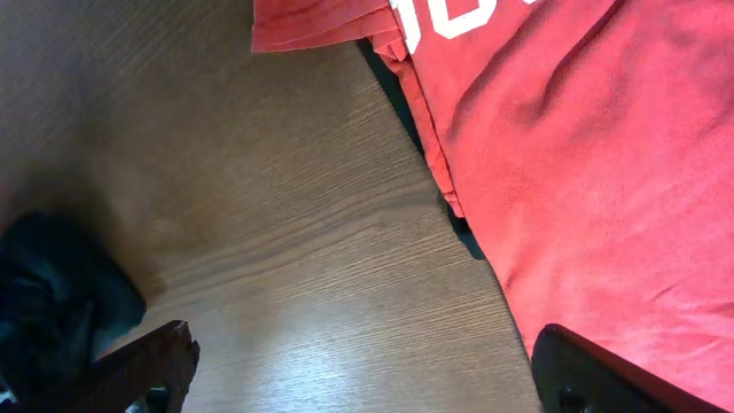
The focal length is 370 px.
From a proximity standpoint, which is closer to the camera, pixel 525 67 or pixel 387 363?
pixel 525 67

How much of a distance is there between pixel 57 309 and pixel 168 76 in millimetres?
212

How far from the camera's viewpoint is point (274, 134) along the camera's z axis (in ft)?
0.814

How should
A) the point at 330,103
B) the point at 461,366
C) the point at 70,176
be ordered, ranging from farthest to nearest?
the point at 70,176 > the point at 461,366 > the point at 330,103

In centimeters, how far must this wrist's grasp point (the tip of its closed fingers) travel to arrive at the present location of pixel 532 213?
12.8

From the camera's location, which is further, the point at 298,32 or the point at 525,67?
the point at 298,32

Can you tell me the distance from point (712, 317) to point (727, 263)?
3.1 cm

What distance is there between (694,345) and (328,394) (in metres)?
0.250

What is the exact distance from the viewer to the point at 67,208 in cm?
34.1

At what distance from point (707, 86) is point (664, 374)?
152 millimetres

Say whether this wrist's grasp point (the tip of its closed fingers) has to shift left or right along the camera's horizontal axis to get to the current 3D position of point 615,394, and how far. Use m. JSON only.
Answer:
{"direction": "right", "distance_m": 0.045}

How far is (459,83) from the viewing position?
177 mm

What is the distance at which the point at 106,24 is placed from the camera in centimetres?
26.2

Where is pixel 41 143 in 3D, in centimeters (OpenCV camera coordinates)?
(-28.2, -5.4, 32.3)

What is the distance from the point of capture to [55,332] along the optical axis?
267 millimetres

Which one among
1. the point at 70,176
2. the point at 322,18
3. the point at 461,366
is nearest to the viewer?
the point at 322,18

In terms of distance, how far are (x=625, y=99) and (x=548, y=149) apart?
3.6cm

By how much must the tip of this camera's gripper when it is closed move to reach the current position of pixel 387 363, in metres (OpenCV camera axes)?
(0.018, 0.085, 0.187)

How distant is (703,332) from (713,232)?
5.6 centimetres

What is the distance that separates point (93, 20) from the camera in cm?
26.5

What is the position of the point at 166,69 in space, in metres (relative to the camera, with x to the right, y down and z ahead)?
(-0.138, -0.095, 0.258)

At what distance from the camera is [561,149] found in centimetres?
17.0

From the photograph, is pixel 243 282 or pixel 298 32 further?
pixel 243 282

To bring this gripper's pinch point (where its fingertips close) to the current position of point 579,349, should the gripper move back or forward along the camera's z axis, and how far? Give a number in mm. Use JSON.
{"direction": "back", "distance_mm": 18}

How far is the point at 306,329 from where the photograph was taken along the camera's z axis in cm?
29.6

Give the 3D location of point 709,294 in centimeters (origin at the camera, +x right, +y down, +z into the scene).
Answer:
(17.2, 4.4, 18.3)

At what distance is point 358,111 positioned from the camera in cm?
22.6
